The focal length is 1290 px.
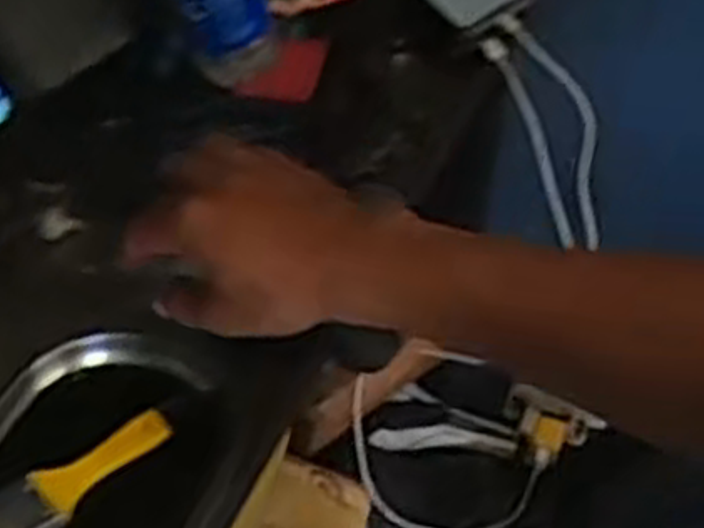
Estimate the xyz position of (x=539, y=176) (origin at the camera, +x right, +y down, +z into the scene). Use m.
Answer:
(0.161, -0.076, 1.130)

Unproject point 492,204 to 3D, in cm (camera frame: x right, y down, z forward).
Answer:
(12.3, -5.3, 114.8)

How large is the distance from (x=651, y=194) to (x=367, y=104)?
1.019 ft

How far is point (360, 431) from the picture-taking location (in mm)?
1294

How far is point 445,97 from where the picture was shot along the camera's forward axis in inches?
40.93

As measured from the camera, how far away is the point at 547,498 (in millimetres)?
1341

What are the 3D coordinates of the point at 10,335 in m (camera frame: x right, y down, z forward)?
(-0.234, 0.049, 0.872)

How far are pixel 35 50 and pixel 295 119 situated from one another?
0.195 m

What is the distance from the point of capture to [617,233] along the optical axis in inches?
46.79

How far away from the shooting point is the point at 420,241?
592 mm

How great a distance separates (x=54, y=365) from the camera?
2.548 ft

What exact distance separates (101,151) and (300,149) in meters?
0.148

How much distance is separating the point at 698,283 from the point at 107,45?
532mm

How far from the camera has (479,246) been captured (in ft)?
1.925

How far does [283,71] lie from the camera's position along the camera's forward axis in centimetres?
93.3

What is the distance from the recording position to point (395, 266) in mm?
592

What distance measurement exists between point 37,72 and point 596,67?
44.1cm

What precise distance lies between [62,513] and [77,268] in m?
0.221
